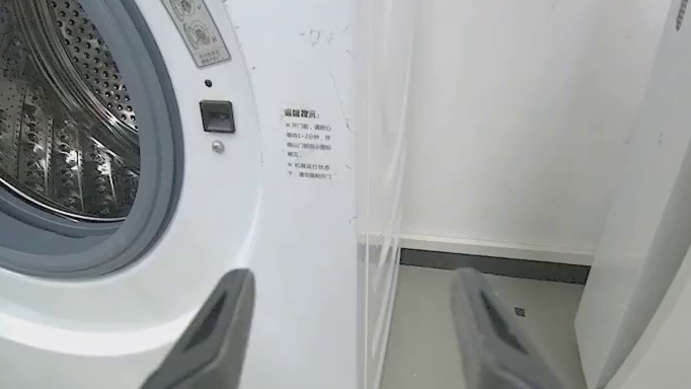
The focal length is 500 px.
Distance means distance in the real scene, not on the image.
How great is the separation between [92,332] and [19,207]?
16.2cm

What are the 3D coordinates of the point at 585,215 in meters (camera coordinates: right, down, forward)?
(0.412, 0.036, 0.854)

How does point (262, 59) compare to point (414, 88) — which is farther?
point (414, 88)

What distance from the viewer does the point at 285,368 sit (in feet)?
1.403

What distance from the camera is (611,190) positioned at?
0.823 metres

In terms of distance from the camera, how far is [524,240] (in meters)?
0.902

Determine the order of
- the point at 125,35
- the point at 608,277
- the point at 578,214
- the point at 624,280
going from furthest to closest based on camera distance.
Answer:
the point at 578,214, the point at 608,277, the point at 624,280, the point at 125,35

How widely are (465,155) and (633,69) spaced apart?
0.270m

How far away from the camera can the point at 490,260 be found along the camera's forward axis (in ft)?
3.019

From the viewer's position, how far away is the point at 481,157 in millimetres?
853

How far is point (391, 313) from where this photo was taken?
84.7 cm

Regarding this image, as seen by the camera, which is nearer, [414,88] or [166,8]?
[166,8]

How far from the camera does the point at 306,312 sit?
39.0cm

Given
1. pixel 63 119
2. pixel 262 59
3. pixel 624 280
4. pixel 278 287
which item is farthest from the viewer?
pixel 63 119

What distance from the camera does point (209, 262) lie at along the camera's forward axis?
41.2cm

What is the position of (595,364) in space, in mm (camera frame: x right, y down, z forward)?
(343, 232, 656)

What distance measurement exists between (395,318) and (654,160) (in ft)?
1.512

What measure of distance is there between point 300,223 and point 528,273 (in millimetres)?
692

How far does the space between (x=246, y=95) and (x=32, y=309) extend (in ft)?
1.157

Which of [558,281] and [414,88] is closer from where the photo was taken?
[414,88]

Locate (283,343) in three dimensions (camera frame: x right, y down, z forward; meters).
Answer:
(-0.053, 0.127, 0.413)

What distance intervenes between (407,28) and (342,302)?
38.3 cm

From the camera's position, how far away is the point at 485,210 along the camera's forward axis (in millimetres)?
894
